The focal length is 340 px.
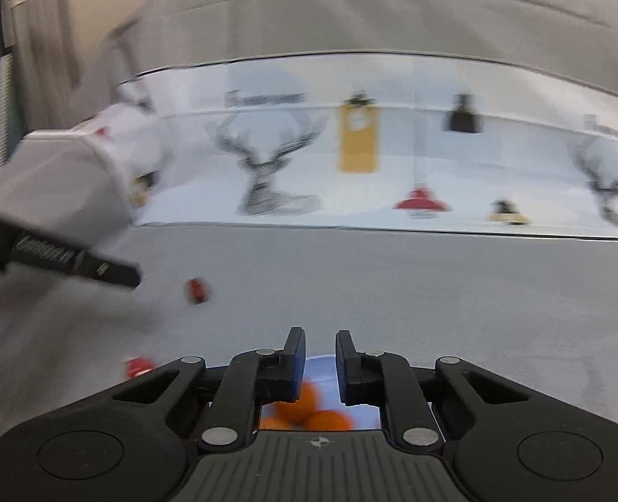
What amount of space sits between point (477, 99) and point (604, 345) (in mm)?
393

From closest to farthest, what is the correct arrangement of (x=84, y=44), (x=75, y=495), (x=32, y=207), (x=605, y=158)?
(x=75, y=495) → (x=32, y=207) → (x=605, y=158) → (x=84, y=44)

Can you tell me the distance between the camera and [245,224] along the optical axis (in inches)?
19.56

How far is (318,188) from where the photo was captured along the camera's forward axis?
0.532m

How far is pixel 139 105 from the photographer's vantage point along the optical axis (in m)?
0.541

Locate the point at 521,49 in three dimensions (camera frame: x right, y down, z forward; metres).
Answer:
(0.329, -0.319, 0.387)

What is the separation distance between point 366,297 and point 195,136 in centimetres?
40.3

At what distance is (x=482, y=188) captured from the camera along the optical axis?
1.581 feet

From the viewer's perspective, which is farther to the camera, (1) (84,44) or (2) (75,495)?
(1) (84,44)

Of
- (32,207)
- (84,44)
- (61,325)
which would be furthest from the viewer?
(84,44)

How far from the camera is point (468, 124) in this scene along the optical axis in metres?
0.465

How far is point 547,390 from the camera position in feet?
0.774

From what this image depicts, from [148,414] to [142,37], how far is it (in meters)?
0.685

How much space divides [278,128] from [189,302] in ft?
1.052

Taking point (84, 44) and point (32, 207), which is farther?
point (84, 44)

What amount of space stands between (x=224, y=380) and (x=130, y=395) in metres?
0.025

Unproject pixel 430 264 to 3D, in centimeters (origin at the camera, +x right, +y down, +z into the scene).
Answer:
(14.5, 1.6, 39.1)

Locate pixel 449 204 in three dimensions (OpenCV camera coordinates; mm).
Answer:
(211, -71, 480)

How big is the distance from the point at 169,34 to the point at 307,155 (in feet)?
1.160

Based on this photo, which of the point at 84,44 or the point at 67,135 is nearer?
the point at 67,135

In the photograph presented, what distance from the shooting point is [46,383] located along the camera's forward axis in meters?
0.280

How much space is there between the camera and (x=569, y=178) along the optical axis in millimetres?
445

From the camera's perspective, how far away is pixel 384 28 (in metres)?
0.438
